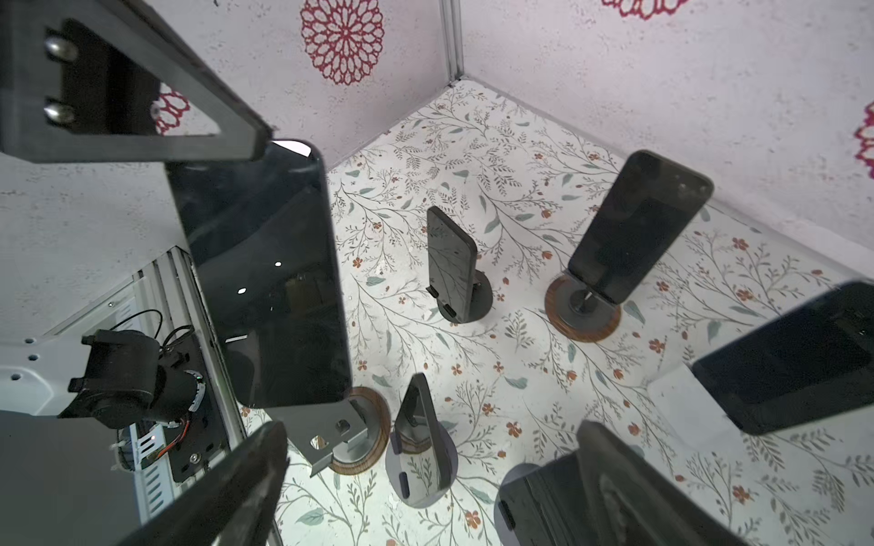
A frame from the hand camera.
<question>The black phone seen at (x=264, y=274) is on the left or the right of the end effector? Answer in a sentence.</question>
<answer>To bring the tool in line with the black phone seen at (x=264, y=274), nudge it left.</answer>
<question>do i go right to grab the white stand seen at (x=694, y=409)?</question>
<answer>yep</answer>
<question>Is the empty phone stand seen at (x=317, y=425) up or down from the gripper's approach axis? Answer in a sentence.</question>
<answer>In the gripper frame, the vertical direction toward the empty phone stand seen at (x=317, y=425) is down.</answer>
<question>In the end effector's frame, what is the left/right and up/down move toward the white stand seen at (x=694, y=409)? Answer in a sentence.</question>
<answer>Aligning the claw with the white stand seen at (x=694, y=409) in gripper coordinates takes 28.6 cm to the right and 19.4 cm down.</answer>
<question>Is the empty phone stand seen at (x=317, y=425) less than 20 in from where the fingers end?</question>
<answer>yep</answer>
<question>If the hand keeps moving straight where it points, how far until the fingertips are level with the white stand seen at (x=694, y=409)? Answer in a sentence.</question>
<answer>The gripper's remaining advance to be level with the white stand seen at (x=694, y=409) is 16.5 cm.</answer>
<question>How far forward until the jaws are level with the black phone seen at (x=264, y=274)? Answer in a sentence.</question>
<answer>In the gripper's forward direction, the gap from the tips to the black phone seen at (x=264, y=274) measures 8.2 cm.</answer>
